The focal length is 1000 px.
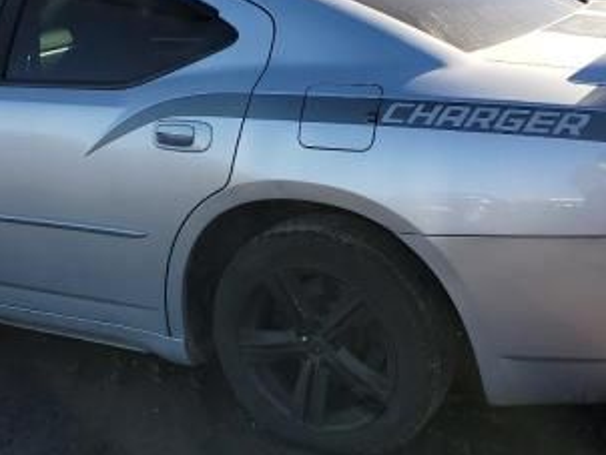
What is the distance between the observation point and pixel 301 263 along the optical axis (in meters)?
2.88

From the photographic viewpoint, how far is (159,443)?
320cm

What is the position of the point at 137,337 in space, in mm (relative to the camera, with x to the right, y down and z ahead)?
(-546, 363, 3266)

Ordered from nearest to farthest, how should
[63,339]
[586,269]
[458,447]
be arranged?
1. [586,269]
2. [458,447]
3. [63,339]

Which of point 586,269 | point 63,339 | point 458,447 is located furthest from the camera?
point 63,339

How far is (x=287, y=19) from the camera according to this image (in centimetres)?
293

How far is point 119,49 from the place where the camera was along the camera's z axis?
10.4ft

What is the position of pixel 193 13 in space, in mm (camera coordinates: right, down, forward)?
(-341, -670, 3065)

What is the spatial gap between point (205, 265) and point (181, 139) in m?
0.42

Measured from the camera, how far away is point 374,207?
2.70 metres

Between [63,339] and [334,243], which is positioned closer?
[334,243]

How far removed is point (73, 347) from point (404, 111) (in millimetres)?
1848

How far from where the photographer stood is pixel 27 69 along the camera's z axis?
3.33 metres

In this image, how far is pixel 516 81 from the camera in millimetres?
2672

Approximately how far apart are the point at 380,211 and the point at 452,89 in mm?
377

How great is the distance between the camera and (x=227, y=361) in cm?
315

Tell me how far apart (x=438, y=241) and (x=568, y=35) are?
92cm

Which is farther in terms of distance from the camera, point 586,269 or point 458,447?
point 458,447

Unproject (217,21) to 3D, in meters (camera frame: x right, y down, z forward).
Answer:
(-0.26, -0.63, 3.02)

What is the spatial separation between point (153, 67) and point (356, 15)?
661 mm

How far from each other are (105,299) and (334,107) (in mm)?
1058

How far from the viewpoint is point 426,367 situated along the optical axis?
2.83 m

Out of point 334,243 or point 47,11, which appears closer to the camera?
point 334,243
